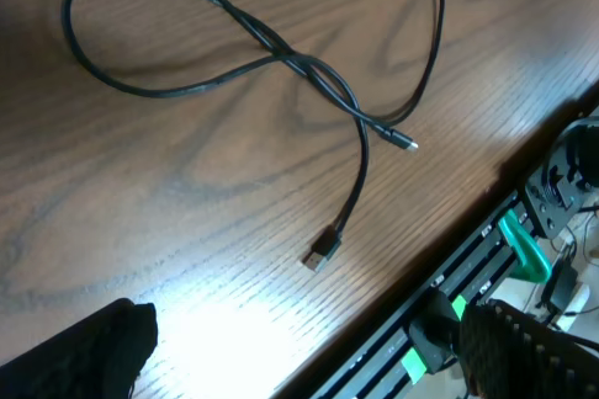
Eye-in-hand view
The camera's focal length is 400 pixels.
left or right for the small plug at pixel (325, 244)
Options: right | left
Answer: right
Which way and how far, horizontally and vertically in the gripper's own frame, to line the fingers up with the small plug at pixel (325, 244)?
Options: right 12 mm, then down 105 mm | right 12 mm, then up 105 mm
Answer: right 12 mm, then down 105 mm
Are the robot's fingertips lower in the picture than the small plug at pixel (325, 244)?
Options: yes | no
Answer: yes
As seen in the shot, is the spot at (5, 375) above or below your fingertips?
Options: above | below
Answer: below
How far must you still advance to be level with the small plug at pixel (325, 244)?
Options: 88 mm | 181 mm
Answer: 181 mm
